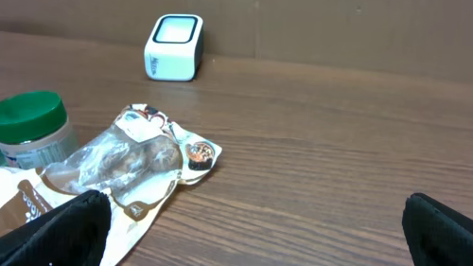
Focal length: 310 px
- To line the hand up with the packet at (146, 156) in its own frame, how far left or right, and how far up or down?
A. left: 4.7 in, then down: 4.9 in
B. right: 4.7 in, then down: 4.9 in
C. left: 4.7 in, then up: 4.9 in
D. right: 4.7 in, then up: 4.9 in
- A
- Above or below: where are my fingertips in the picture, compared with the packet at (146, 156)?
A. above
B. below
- B
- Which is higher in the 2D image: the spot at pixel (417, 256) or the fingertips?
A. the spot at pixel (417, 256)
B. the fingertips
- B
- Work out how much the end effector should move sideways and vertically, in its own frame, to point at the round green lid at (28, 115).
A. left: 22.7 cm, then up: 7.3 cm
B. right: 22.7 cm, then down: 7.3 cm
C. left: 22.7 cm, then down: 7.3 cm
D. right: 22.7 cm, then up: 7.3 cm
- C
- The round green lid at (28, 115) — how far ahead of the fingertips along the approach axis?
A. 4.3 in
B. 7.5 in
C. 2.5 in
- B
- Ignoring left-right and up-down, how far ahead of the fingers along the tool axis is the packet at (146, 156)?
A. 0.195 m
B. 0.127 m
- A
